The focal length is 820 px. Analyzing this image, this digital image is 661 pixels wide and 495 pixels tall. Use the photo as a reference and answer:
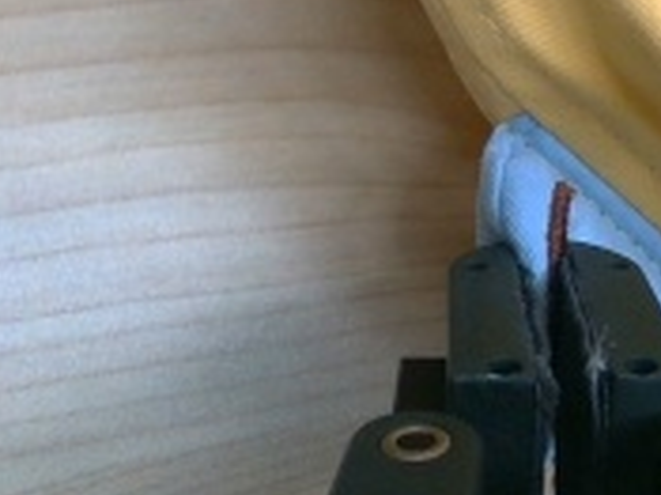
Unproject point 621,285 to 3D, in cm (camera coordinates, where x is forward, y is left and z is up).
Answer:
(9.3, -3.4, -0.4)

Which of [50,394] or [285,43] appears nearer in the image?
[50,394]

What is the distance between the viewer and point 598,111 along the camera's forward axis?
0.10 m

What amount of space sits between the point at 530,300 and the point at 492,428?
2.9 centimetres

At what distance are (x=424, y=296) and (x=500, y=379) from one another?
0.07 meters

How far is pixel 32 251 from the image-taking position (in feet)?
0.46

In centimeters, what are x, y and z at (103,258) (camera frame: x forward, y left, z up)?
(14.1, 3.6, -0.2)

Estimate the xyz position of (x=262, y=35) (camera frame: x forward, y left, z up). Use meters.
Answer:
(0.162, 0.012, 0.040)

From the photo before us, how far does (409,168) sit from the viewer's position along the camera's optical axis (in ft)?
0.50

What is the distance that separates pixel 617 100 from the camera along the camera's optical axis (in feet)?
0.34

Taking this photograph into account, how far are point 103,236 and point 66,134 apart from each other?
2.0 cm

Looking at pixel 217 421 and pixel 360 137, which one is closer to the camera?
pixel 217 421

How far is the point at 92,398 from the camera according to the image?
13.1 cm

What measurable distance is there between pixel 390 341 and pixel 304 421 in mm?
20

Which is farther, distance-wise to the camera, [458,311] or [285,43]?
[285,43]

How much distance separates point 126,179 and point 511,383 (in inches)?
3.54

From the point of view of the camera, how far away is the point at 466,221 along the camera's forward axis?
0.15 meters

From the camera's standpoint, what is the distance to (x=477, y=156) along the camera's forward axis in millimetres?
156

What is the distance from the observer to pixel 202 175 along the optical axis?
0.15m

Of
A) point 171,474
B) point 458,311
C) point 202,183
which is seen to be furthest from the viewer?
point 202,183

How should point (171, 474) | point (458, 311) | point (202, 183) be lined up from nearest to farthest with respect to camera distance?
point (458, 311), point (171, 474), point (202, 183)

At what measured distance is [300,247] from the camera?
5.71 inches

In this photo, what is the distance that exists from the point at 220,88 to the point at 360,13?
33mm
